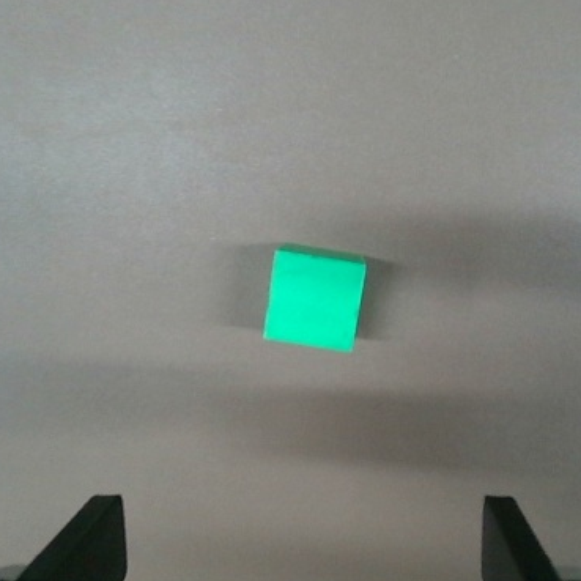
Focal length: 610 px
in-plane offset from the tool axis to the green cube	Right: 0 cm, then up: 6 cm.
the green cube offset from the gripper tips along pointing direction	7 cm.
